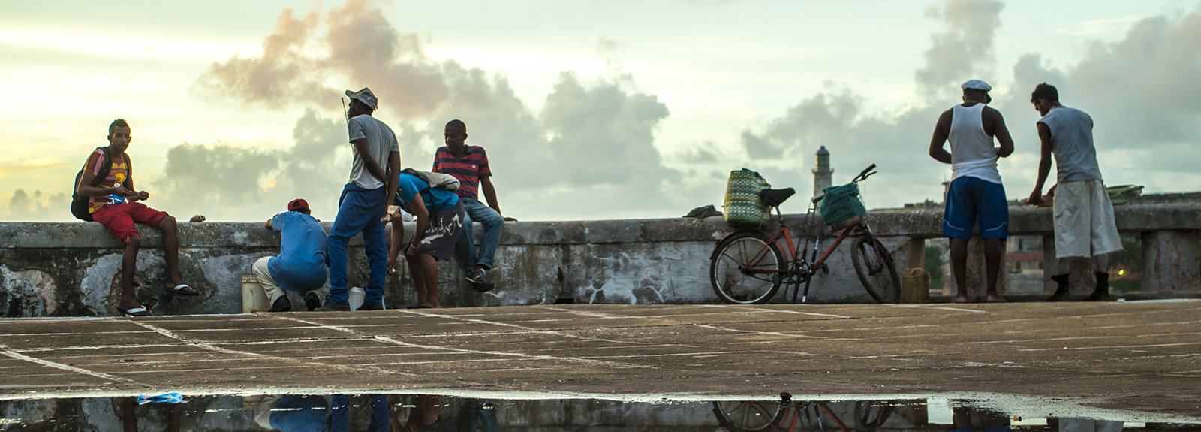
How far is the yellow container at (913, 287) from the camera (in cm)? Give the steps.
Edge pixels: (915, 267), (915, 303)
Actual size ≈ 27.7 cm
Size in pixels = 303 - 267 = 36 px
Focal length ≈ 1380 px
Distance = focal length × actual size / size in pixels = 1380 × 27.7 / 36 = 1061.8 cm
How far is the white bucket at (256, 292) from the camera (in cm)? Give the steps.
Edge pixels: (251, 274), (251, 313)
Actual size ≈ 27.5 cm
Size in pixels = 313 - 274 = 39 px
Distance = focal length × actual size / size in pixels = 1380 × 27.5 / 39 = 973.1 cm
